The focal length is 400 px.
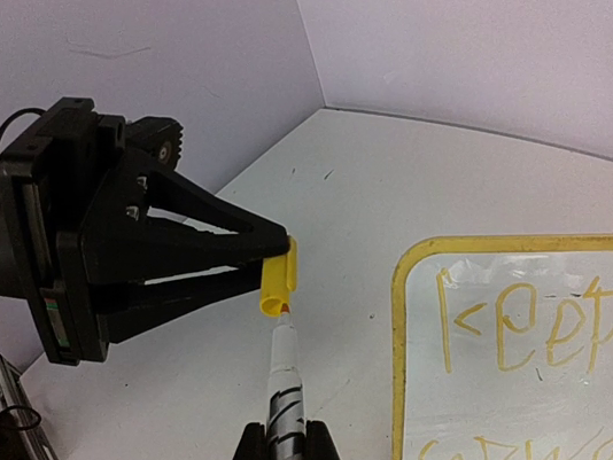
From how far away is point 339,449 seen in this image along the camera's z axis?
0.926 ft

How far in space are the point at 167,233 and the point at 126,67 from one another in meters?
0.454

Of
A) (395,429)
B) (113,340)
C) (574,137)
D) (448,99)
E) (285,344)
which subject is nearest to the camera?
(285,344)

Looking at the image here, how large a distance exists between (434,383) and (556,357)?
0.185 feet

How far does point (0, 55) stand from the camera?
338 millimetres

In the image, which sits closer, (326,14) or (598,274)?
(598,274)

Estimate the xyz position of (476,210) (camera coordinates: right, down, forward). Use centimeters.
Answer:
(20.7, -2.4, 45.1)

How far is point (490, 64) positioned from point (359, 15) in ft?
0.779

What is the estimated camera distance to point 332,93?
77.5cm

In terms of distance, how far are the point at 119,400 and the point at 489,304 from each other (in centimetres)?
38.6

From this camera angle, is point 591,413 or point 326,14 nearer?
point 591,413

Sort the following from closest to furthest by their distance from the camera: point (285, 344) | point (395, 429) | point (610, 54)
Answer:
point (285, 344) → point (395, 429) → point (610, 54)

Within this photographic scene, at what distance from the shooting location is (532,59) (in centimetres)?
47.7

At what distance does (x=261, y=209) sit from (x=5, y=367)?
0.441 metres

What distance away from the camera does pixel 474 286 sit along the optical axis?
0.477 ft

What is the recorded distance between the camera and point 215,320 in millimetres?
428

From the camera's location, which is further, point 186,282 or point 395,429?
point 395,429

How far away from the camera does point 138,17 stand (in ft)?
1.510

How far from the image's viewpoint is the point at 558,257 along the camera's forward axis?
0.131 m

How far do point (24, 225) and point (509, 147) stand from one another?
0.587 m

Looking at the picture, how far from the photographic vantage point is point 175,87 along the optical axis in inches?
21.22

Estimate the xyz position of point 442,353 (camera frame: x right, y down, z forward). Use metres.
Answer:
(0.059, 0.053, 0.158)

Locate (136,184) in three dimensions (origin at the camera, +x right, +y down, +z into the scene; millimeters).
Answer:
(-65, -18, 141)
